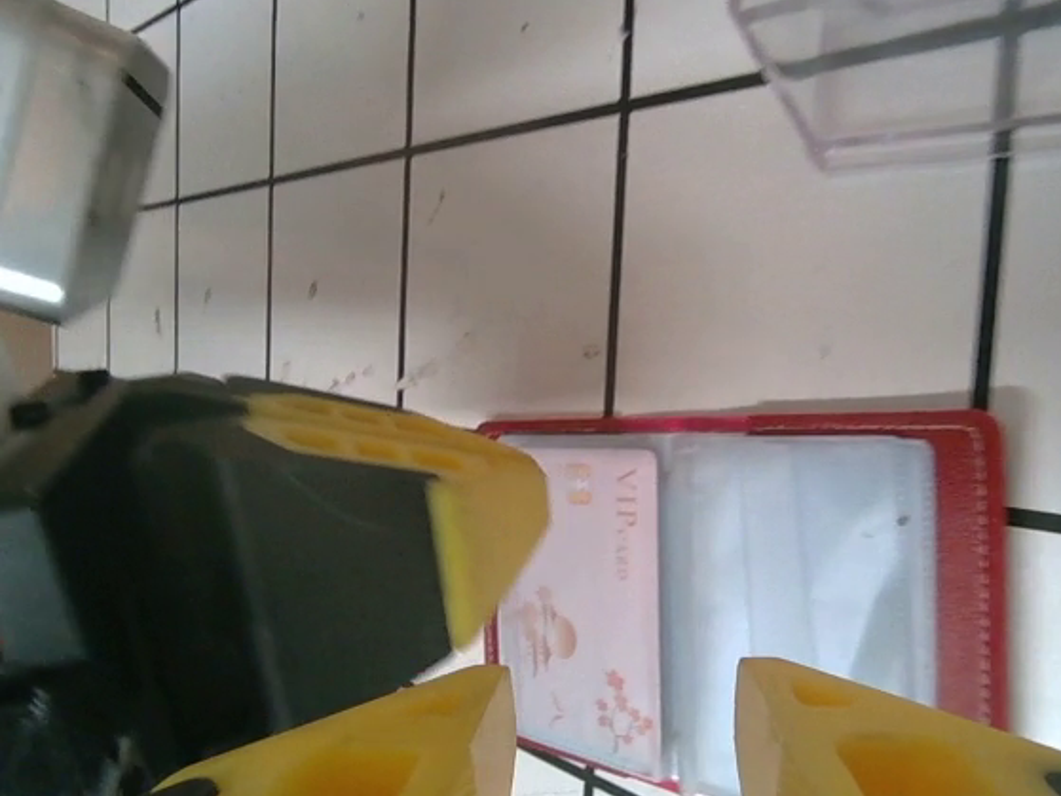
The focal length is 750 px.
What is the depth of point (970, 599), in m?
0.155
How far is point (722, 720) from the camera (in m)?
0.193
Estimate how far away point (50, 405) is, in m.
0.145
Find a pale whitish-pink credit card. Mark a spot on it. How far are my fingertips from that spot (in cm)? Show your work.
Where the fingertips would meet: at (623, 701), depth ≈ 9.3 cm
Pale whitish-pink credit card: at (579, 614), depth ≈ 22.0 cm
Ahead = object depth − fingertip depth = 22.0 − 9.3 = 12.7 cm
Right of the fingertips ≈ -1.0 cm
Down from the fingertips ≈ 2.1 cm
Total distance = √(ahead² + right² + down²) = √(12.7² + (-1.0)² + 2.1²) = 12.9 cm
